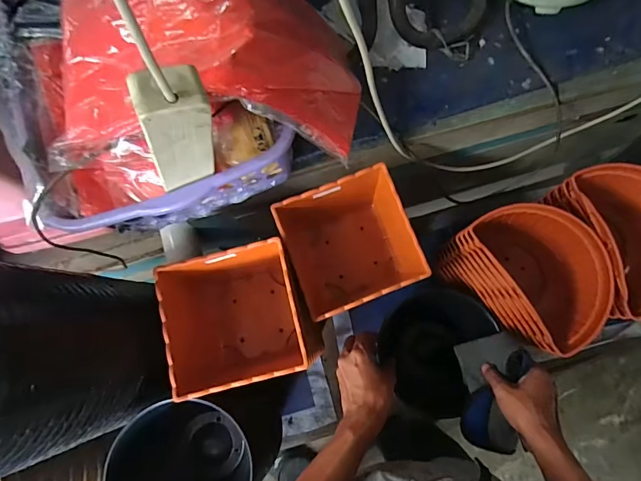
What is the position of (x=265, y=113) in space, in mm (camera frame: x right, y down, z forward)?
(-59, -139, 448)

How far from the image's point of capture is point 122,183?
51.9 cm

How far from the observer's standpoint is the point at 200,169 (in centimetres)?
44.4

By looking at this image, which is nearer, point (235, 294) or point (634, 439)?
point (235, 294)

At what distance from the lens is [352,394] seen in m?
0.548

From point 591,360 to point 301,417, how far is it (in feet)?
3.197

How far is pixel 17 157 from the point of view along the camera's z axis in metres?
0.496

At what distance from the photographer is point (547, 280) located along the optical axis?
1.986 ft

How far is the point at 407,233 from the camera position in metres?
0.576

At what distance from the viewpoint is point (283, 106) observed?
17.74 inches

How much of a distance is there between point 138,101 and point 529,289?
0.590 m

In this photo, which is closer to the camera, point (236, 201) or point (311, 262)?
point (236, 201)

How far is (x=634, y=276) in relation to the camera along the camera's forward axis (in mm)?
583

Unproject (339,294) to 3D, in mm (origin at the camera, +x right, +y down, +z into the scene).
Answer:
(35, 96, 717)

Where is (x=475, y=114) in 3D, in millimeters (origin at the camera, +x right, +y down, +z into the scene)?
(238, -193, 602)

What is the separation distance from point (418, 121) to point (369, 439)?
0.456 meters

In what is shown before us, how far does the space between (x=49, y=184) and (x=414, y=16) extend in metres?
0.564

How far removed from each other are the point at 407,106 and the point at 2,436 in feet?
2.015

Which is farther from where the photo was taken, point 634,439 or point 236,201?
point 634,439

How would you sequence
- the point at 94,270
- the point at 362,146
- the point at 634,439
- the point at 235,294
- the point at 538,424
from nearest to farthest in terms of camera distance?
the point at 538,424 → the point at 362,146 → the point at 235,294 → the point at 94,270 → the point at 634,439

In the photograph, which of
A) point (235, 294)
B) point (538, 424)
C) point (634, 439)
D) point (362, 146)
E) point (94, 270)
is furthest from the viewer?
point (634, 439)

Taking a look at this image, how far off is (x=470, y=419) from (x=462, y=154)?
1.540 feet

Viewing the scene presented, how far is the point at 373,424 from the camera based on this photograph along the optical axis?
502 mm
